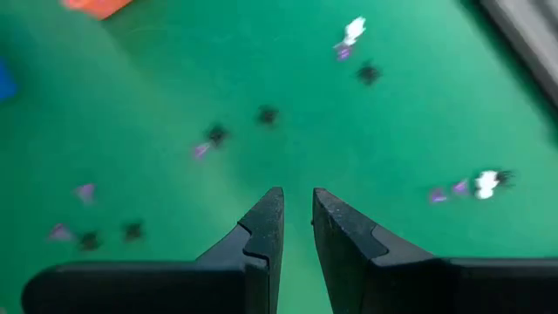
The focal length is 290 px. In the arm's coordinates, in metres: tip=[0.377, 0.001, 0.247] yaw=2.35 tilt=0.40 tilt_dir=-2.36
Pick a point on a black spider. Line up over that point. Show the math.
Black spider: pixel (369, 73)
Going straight down, the gripper lands at: (286, 178)
Offset right in the image ≈ 0.108 m
Offset up in the image ≈ 0.136 m
Image right, in the arm's axes = (cos(yaw), sin(yaw)) = (cos(2.35), sin(2.35)) = (-0.703, 0.711)
Image up, in the arm's axes = (-sin(yaw), cos(yaw)) = (-0.711, -0.703)
Move = offset right × image right + offset up × image up = 0.108 × (-0.703, 0.711) + 0.136 × (-0.711, -0.703) = (-0.173, -0.019) m
New position = tip + move = (0.377, 0.001) + (-0.173, -0.019) = (0.204, -0.018) m
Distance to move = √((-0.173)² + (-0.019)²) = 0.174 m
Lined up already (within 0.02 m)? 0.174 ≥ 0.02, so no
